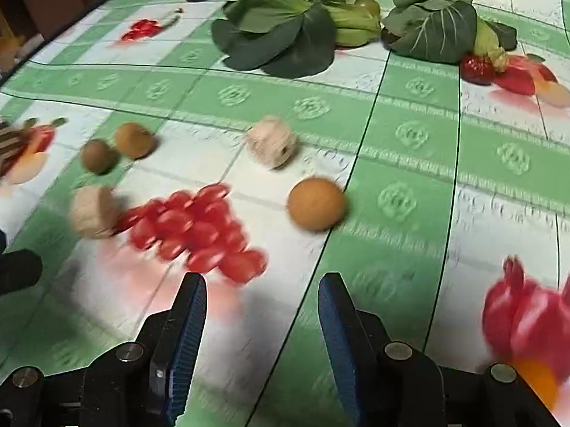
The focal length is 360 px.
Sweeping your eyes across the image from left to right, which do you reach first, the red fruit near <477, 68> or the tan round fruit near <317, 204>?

The tan round fruit

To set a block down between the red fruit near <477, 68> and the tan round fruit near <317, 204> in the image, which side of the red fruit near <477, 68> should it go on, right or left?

Left

